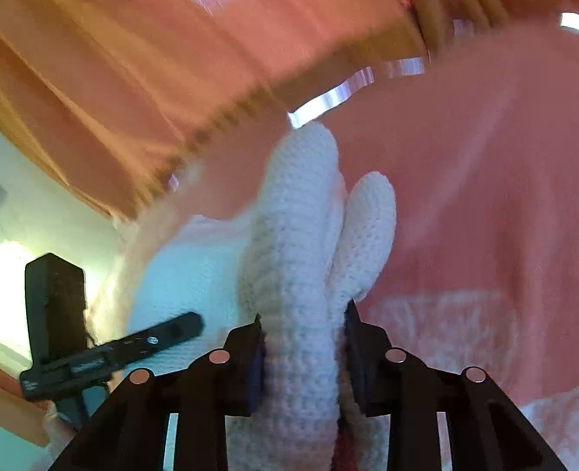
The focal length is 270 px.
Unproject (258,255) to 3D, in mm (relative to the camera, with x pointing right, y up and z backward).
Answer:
(-13, -8, -108)

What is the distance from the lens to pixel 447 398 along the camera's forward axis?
0.061 metres

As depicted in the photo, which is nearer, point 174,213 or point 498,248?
point 498,248

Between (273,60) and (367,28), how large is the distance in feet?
0.475

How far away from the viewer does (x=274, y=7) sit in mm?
267

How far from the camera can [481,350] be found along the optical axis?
12.4 centimetres

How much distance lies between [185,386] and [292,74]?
0.407m

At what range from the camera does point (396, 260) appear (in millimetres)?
194

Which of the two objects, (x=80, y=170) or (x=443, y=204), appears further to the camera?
(x=80, y=170)

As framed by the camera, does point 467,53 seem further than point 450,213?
Yes

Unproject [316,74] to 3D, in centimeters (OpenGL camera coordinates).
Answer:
(3.7, 24.2, -35.0)

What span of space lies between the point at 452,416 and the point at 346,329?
0.178ft

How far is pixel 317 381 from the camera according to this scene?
8.6 centimetres

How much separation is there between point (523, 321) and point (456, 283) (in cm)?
5.7

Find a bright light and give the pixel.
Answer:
(1,285)

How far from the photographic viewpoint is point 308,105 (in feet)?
1.307

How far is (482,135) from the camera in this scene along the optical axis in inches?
7.37

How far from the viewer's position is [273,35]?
30.2cm
